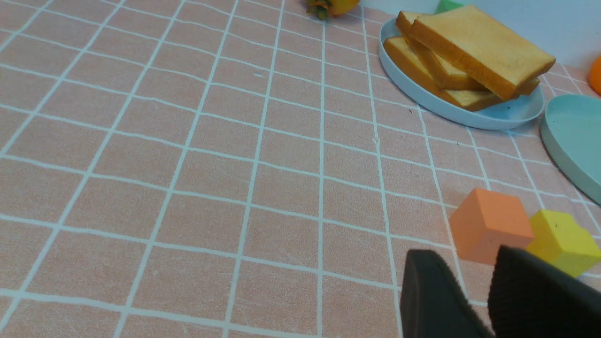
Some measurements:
How far is pixel (192,205) from me, looking through this camera? Roughly is fine.
11 inches
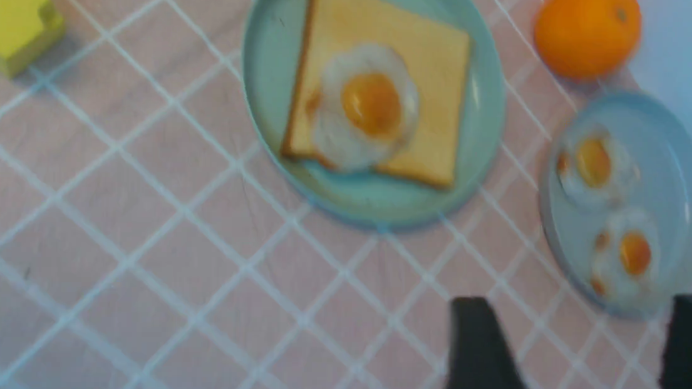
How far is pixel (653,20) from me, looking through this camera? Roughly is fine.
18 inches
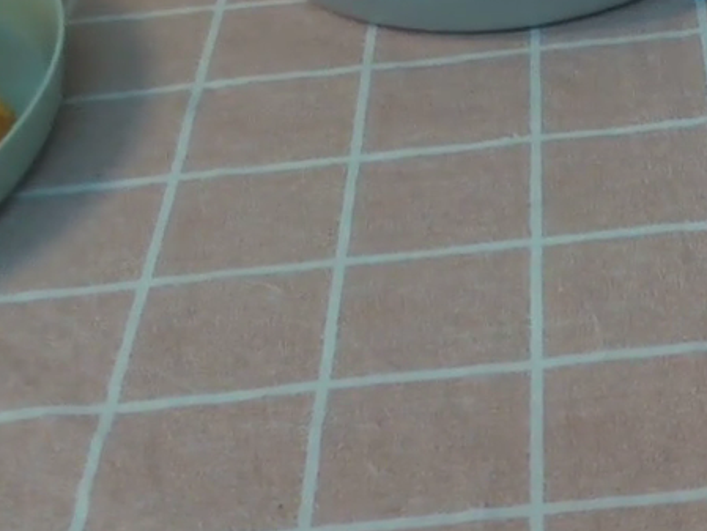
How far is pixel (125,230) from me, looking through this camera? Roughly is fine.
15 inches
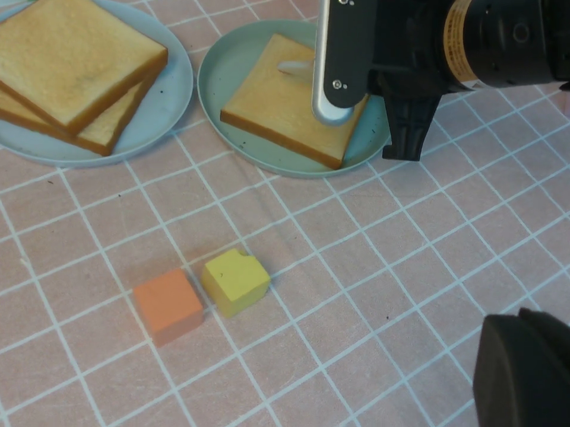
How far is pixel (263,186) from me, looking through this camera? Roughly is fine.
19 inches
